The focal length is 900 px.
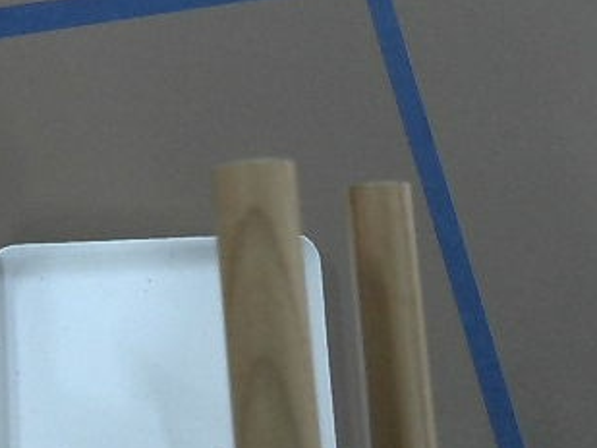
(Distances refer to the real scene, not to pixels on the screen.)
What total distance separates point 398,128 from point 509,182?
1.89 inches

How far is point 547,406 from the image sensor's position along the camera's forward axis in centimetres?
33.1

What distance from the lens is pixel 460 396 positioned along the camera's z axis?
319 mm

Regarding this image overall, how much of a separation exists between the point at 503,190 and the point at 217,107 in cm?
11.2

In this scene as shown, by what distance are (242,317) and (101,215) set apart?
130 millimetres

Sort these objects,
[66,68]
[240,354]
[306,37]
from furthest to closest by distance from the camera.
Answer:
[306,37], [66,68], [240,354]

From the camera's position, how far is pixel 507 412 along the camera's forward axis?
0.325 meters

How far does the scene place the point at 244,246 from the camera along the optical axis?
0.168 metres

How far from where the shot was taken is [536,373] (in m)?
0.331

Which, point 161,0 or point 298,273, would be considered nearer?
point 298,273

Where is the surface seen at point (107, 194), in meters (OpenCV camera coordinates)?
(-0.061, -0.010, 0.283)

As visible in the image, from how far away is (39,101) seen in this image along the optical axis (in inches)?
10.96

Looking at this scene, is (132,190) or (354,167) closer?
(132,190)

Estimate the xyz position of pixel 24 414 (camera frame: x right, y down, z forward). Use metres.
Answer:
(-0.081, 0.056, 0.266)

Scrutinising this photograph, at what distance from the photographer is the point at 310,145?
30.9 cm

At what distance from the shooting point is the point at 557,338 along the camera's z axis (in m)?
0.335

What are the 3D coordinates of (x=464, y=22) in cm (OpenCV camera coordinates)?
(6.3, -7.6, 33.6)

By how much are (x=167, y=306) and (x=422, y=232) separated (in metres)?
0.095

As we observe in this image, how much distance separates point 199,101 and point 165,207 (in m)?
0.038

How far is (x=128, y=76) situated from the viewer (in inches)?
11.39

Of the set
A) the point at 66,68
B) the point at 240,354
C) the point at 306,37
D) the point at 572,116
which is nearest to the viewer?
the point at 240,354

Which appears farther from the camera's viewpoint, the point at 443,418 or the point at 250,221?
the point at 443,418

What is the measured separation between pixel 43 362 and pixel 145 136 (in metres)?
0.077
